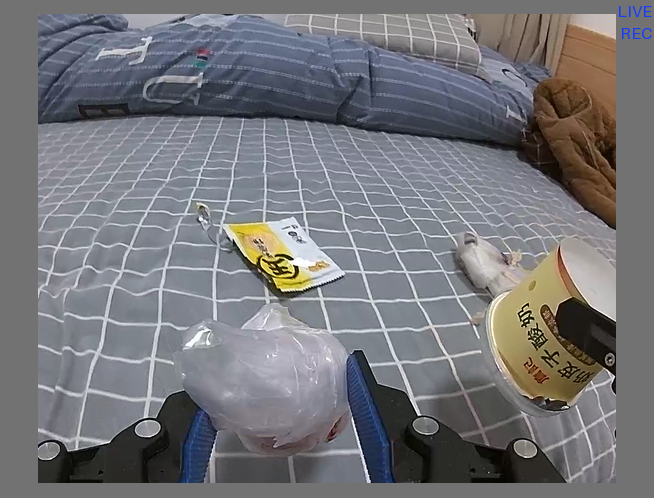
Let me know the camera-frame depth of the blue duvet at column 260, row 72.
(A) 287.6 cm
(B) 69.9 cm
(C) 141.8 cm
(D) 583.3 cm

(B) 69.9 cm

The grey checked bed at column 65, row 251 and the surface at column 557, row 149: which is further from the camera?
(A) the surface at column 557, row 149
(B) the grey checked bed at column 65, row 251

(A) the surface at column 557, row 149

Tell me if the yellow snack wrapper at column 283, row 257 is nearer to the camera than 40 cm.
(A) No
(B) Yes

(B) Yes

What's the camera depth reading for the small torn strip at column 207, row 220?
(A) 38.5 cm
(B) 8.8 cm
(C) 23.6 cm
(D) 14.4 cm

(A) 38.5 cm

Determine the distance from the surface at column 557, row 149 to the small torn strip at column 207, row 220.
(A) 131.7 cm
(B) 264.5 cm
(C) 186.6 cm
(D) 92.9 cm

(D) 92.9 cm

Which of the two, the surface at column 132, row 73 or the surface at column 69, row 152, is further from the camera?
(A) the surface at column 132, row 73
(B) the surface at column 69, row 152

(A) the surface at column 132, row 73

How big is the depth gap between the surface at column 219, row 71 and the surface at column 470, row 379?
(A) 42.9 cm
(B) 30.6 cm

(A) 42.9 cm

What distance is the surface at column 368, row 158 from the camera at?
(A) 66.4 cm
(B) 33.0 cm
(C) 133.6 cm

(A) 66.4 cm

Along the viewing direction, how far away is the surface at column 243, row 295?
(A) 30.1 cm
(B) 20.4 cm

(A) 30.1 cm

